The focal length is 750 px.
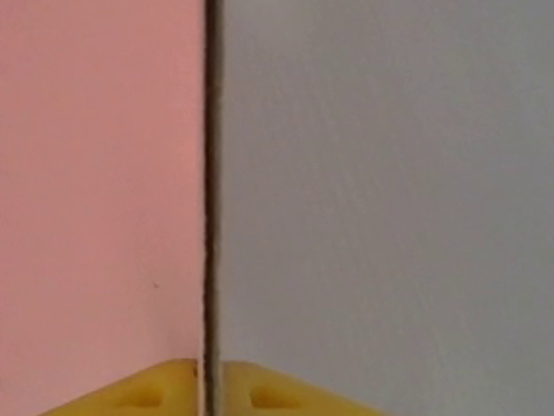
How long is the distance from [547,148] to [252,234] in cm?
10.3

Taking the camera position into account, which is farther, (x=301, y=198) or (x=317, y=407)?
(x=301, y=198)

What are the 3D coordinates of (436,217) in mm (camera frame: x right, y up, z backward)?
(50, -2, -245)

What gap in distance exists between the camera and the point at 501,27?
0.860 ft

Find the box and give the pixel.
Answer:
(83, 35)

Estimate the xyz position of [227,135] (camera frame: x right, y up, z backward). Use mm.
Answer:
(-16, 24, -239)

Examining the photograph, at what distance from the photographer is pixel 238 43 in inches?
9.70

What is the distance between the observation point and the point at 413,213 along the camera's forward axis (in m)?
0.244

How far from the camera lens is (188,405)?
0.081 m

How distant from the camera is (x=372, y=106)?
0.249 metres

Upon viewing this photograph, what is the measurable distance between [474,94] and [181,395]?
0.646 ft

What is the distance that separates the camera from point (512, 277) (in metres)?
0.245

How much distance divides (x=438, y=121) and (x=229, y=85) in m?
0.070

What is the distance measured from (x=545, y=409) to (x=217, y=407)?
186mm

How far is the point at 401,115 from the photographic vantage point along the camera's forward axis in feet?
0.820

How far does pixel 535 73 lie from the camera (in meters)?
0.261
